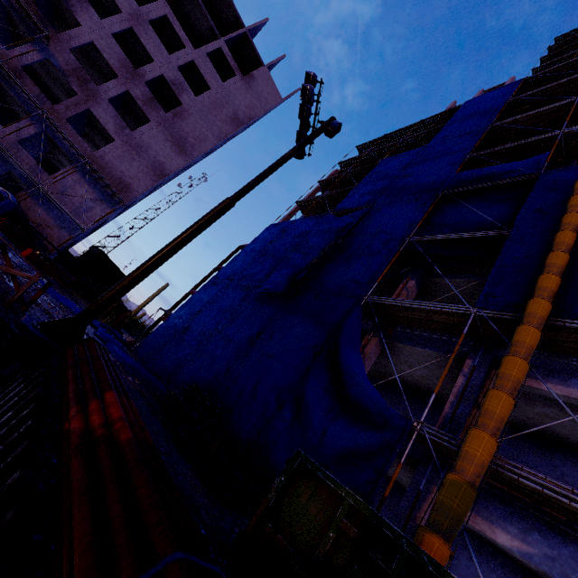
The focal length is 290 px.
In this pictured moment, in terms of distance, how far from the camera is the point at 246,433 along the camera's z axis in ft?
31.6

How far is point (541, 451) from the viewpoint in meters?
10.0

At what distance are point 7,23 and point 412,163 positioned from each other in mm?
35173

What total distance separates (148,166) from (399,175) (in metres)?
23.0

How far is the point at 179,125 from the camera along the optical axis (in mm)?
29406

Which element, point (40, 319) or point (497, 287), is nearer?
point (40, 319)

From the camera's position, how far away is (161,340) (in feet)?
64.5

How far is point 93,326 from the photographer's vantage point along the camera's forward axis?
15.2 m

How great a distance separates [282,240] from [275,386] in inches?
544

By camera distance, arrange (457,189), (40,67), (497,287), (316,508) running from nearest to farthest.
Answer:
(316,508), (497,287), (457,189), (40,67)

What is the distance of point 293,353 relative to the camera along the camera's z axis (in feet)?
37.5

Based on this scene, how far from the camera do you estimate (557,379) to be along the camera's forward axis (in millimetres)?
7883

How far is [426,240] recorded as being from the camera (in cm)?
1299

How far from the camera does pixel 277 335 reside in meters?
13.0

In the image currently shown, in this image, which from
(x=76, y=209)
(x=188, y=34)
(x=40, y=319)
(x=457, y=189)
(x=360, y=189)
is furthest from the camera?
(x=188, y=34)

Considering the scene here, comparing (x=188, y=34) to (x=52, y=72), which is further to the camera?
(x=188, y=34)

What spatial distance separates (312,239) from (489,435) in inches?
578

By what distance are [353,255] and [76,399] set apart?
1323cm

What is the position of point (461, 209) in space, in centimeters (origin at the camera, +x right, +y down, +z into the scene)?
(825, -383, 1385)

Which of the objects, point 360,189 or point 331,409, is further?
point 360,189

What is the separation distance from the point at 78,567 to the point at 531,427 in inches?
527

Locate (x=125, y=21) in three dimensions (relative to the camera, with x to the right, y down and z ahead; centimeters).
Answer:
(-1468, -2412, 2603)

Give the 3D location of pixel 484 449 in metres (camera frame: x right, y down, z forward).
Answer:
(3.40, 2.79, 5.03)
